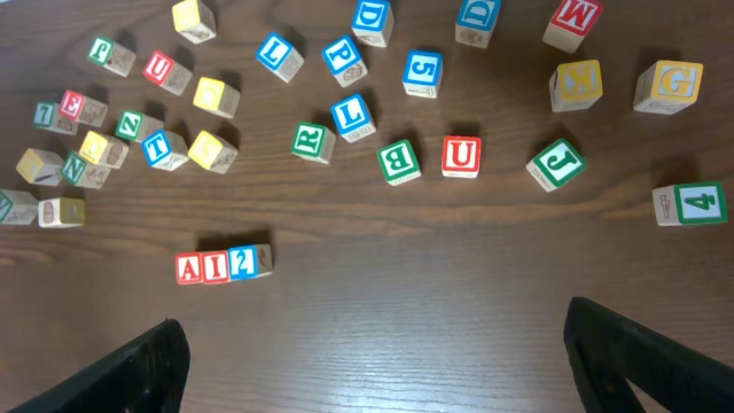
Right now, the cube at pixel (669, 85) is 12.7 inches from the gripper tips.
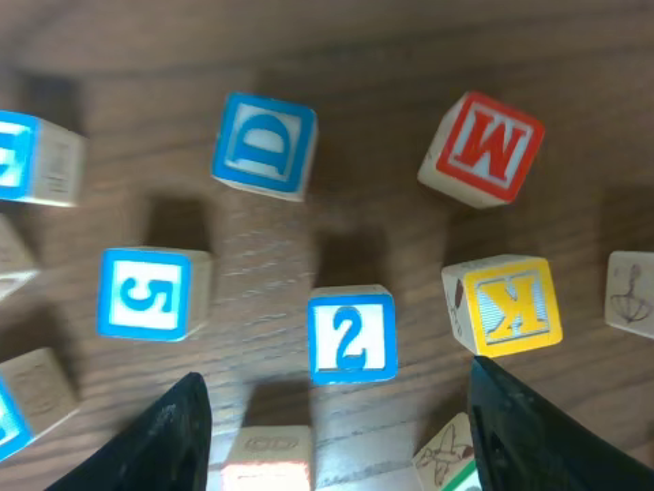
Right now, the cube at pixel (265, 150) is 3.5 inches from the gripper tips.
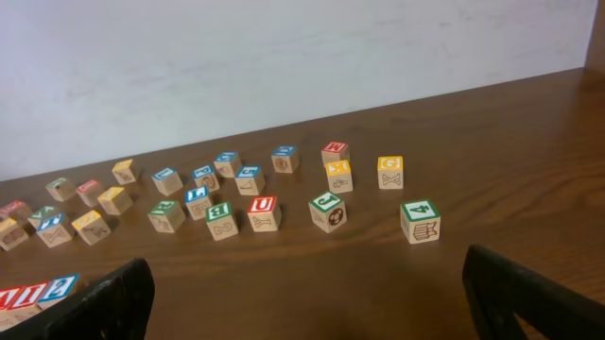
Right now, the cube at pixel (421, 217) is 9.2 inches from the gripper tips.
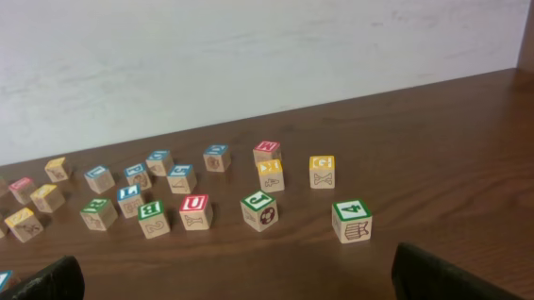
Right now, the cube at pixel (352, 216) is 9.3 inches from the gripper tips.
